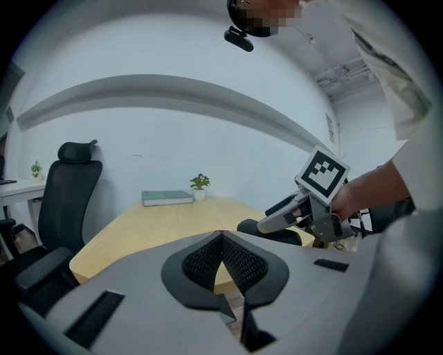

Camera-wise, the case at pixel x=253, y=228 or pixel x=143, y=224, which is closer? the case at pixel x=253, y=228
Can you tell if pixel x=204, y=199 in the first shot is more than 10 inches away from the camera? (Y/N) Y
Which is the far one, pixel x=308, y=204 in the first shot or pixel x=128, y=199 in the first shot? pixel x=128, y=199 in the first shot
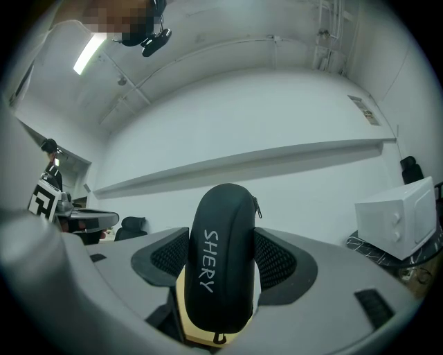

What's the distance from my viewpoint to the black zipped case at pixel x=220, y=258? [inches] roughly 3.1 inches
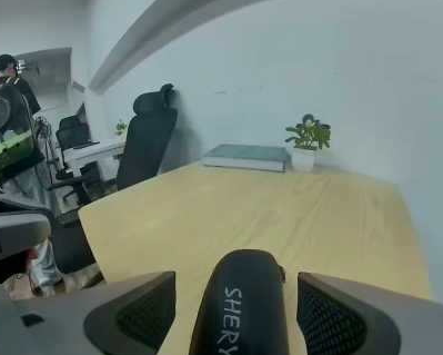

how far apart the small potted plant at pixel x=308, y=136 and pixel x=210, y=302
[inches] roughly 17.5 inches
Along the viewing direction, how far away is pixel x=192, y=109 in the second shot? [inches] roughly 43.4 inches
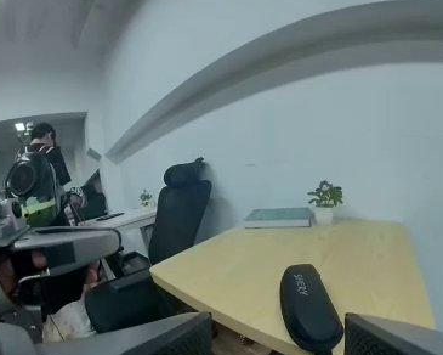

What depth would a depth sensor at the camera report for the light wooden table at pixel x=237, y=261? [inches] roughly 16.5 inches
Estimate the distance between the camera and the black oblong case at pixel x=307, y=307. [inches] roughly 6.3 inches
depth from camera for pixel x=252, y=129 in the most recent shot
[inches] roughly 36.5 inches
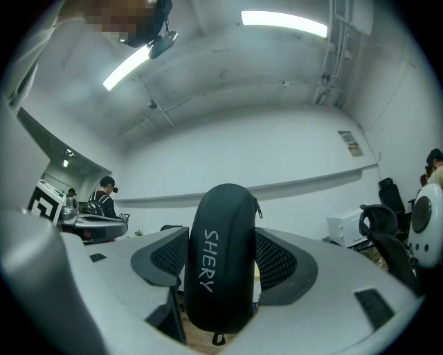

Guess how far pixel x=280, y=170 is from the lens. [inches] roughly 48.5 inches
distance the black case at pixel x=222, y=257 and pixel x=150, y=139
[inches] roughly 118.4 inches
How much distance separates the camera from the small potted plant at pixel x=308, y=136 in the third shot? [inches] roughly 16.4 inches
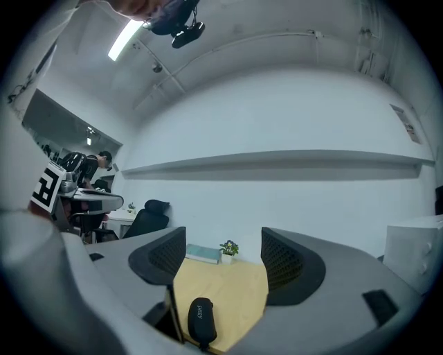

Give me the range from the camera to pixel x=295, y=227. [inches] roughly 22.2 inches
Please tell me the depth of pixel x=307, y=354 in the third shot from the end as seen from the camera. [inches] roughly 5.4 inches
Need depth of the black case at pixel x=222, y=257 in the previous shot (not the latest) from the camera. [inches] roughly 3.2 inches
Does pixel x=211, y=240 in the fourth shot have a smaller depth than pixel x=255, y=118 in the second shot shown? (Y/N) Y
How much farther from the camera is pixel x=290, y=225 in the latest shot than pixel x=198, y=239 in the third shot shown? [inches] 13.7 inches
